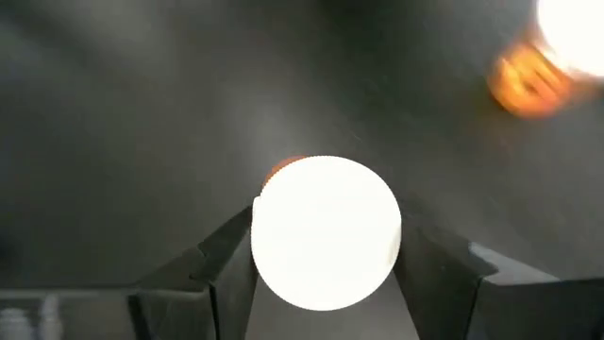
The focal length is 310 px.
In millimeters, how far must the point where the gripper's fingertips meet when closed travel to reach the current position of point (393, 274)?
97

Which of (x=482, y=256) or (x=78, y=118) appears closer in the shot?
(x=482, y=256)

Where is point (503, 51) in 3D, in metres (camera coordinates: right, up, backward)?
(0.126, 0.073, -0.189)

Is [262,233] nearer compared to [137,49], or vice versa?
[262,233]

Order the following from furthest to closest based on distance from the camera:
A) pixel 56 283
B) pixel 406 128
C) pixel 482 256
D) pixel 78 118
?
pixel 78 118, pixel 56 283, pixel 406 128, pixel 482 256

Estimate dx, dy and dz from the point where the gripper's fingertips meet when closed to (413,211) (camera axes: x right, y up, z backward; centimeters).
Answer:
(5.8, -0.7, -7.7)

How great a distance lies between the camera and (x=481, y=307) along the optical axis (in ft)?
0.194

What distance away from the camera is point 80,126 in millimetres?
253

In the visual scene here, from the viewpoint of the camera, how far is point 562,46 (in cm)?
12.5

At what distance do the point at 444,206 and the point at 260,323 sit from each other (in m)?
0.136

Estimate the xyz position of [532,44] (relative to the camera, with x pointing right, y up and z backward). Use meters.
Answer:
(0.119, 0.063, -0.156)

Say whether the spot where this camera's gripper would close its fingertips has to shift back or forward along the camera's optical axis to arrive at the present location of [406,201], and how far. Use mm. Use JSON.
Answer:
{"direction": "forward", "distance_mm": 78}

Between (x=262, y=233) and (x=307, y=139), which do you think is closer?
(x=262, y=233)

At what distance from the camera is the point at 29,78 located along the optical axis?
0.902ft

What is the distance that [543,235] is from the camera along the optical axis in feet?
0.554

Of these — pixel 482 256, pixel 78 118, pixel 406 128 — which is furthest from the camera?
pixel 78 118

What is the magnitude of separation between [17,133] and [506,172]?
38.0 cm

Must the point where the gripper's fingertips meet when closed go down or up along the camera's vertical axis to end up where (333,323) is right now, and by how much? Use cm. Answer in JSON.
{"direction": "down", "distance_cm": 7.5}

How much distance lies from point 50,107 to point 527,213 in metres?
0.365

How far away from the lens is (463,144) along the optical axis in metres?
0.185

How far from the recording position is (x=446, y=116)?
19.0 cm

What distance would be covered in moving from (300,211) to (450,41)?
0.573 ft

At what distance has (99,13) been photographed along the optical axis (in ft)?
0.881

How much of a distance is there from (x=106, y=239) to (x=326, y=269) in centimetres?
21.1

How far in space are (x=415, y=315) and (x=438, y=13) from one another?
194 mm

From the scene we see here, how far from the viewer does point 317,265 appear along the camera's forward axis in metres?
0.087

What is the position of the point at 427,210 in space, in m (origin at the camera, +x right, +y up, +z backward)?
(0.076, -0.025, -0.184)
